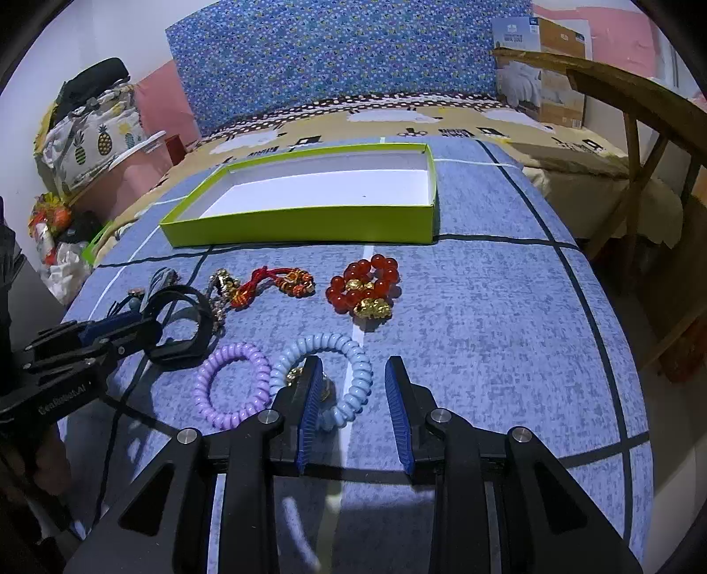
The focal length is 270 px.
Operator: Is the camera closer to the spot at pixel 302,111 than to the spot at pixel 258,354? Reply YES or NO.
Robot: NO.
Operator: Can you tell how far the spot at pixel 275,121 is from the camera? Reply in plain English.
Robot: 100.7 cm or so.
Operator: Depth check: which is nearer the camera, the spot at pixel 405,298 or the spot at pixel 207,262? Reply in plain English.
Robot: The spot at pixel 405,298 is the nearer one.
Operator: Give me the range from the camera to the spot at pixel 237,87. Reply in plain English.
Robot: Estimated at 103.1 cm.
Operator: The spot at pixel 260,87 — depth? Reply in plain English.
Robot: Roughly 104.9 cm from the viewpoint.
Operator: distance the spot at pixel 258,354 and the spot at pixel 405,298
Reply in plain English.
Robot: I get 9.4 cm.
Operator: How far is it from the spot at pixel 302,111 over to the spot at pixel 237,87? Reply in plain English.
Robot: The distance is about 43.2 cm.
